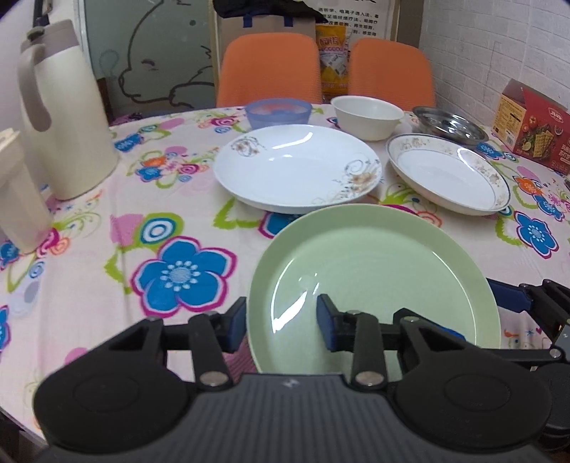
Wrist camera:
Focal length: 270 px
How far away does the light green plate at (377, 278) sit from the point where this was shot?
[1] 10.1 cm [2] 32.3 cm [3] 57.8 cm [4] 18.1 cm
4
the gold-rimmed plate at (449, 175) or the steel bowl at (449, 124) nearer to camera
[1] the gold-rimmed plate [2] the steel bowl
1
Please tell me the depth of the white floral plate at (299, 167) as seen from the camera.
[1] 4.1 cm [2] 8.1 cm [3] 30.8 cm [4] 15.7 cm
3
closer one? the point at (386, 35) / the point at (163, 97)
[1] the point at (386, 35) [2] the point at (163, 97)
1
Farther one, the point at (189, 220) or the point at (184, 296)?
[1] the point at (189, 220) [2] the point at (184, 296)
1
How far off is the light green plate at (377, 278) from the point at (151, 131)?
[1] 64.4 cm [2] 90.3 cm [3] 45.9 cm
3
